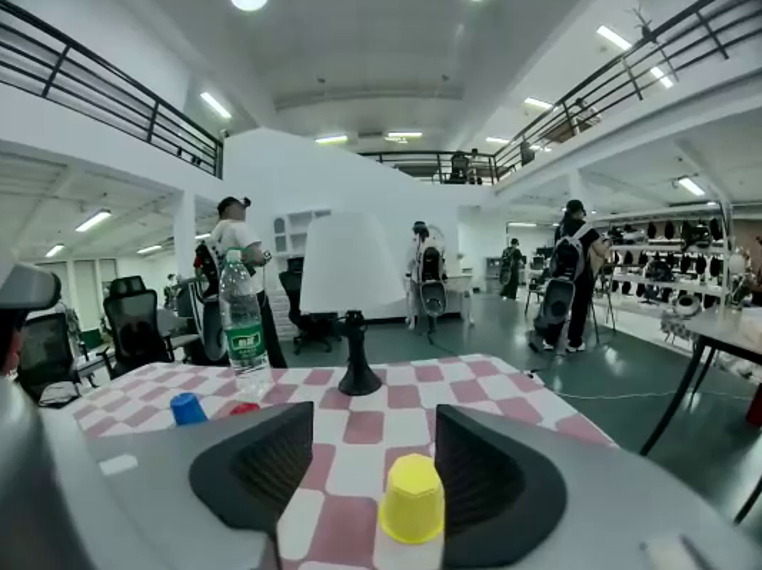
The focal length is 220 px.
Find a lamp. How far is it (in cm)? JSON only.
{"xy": [352, 275], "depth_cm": 33.7}
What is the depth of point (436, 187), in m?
2.966
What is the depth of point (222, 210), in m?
1.323
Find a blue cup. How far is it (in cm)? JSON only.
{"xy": [186, 407], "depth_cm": 26.1}
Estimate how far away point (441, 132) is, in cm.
540.6
